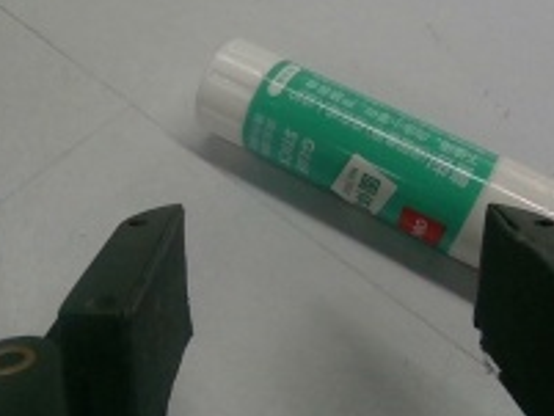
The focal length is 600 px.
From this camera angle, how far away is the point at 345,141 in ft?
0.45

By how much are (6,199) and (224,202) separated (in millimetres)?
56

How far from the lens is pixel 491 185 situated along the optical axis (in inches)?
5.09

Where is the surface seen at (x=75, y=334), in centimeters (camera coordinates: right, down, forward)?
(-2.4, 1.5, 7.0)

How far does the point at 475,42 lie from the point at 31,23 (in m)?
0.14

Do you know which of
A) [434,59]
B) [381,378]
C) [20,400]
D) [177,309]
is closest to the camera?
[20,400]

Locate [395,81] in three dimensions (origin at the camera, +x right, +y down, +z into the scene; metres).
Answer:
(0.036, -0.038, 0.180)

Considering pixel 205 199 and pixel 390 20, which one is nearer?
pixel 205 199

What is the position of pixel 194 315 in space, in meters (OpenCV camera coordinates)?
(-0.019, 0.025, 0.138)

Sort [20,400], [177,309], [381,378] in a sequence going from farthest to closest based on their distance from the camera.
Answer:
[381,378], [177,309], [20,400]

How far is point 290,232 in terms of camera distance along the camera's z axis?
150mm

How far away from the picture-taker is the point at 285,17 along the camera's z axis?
19.4cm

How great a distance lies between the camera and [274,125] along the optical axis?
143 millimetres

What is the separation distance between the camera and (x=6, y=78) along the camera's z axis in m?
0.17

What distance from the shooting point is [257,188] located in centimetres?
15.7

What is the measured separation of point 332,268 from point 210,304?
30 mm

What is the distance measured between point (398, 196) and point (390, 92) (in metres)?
0.05

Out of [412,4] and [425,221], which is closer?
[425,221]

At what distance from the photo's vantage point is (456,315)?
14.0 cm

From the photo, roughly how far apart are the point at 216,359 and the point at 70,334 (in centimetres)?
6.6

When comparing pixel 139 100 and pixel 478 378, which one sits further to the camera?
pixel 139 100

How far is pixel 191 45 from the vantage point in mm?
185

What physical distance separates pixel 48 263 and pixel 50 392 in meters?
0.09
